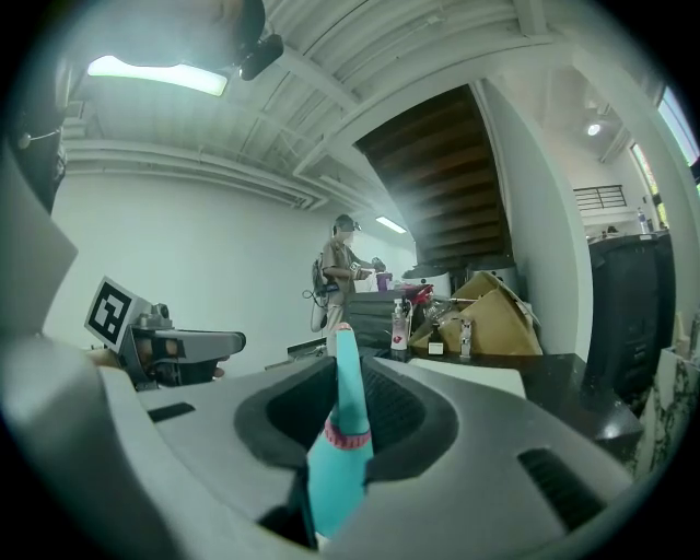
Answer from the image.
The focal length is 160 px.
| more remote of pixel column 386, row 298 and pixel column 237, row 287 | Pixel column 237, row 287 |
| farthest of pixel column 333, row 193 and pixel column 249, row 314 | Pixel column 333, row 193 |
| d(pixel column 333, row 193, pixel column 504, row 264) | 235 cm |
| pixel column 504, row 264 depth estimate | 121 cm |
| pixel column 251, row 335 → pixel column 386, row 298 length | 171 cm |
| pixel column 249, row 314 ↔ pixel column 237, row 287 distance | 36 cm |
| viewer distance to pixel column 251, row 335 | 177 cm |
